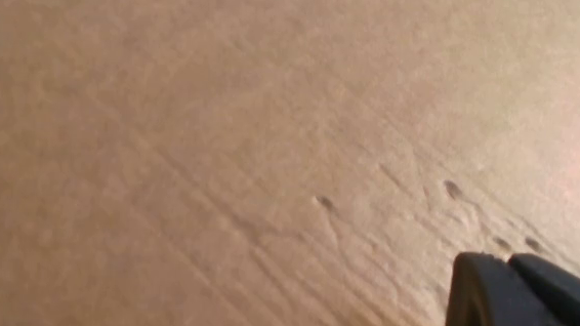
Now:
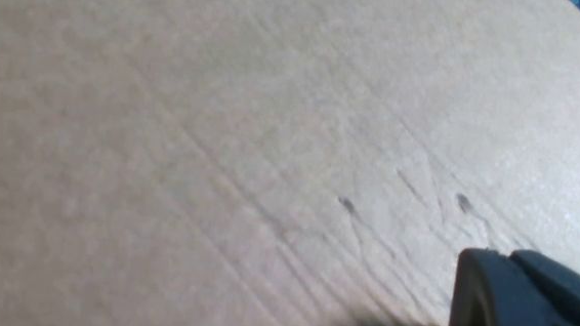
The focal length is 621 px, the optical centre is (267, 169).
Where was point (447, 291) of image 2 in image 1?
[432, 275]
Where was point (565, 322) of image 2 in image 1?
on the gripper
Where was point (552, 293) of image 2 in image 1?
on the gripper
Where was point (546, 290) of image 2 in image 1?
on the gripper
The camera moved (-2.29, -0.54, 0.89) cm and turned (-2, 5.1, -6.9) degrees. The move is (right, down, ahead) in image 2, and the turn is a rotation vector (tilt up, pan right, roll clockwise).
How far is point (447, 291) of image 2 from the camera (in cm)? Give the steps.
Same point in image 1: (432, 275)
Lens distortion: small
With the camera's turn undone = (432, 275) rotated by (2, -5.1, 6.9) degrees = (361, 266)
Parallax in x = 361 − 447 = -86 px
Pixels from centre = 361 − 267 = 94 px
Depth = (focal length × move right − pixels from centre × move ahead) / parallax = (621 × (-2.29) − 94 × 0.89) / (-86) = (-1422.09 − 83.66) / (-86) = -1505.75 / (-86) = 17.5 cm
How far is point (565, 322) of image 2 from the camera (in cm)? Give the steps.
Same point in image 1: it moves with the camera, so can't triangulate
Depth by eye ≈ 9.2 cm
